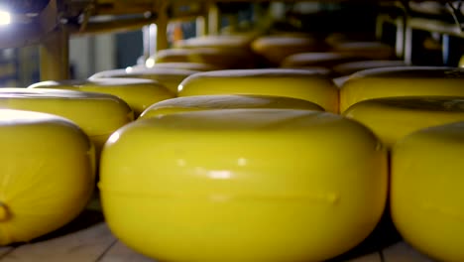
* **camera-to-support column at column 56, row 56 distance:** 8.6 feet.
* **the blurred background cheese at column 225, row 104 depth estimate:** 6.3 feet.
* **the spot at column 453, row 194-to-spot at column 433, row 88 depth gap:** 1.8 feet.
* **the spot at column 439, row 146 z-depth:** 5.4 feet.
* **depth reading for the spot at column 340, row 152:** 5.4 feet.
